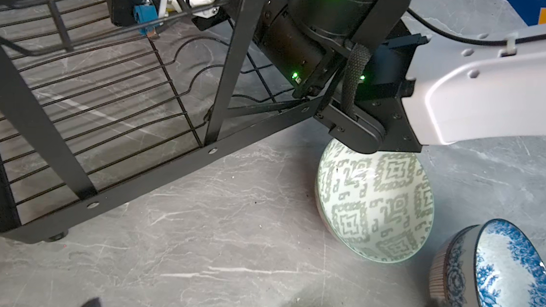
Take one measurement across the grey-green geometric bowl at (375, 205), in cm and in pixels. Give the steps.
Real size ≈ 11.2 cm
Edges: (316, 194), (433, 213)
Size in pixels = √((433 − 316)² + (213 − 194)²) = 119 px
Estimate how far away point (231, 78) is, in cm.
19.3
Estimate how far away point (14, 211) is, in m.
0.250
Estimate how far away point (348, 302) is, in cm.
31.5
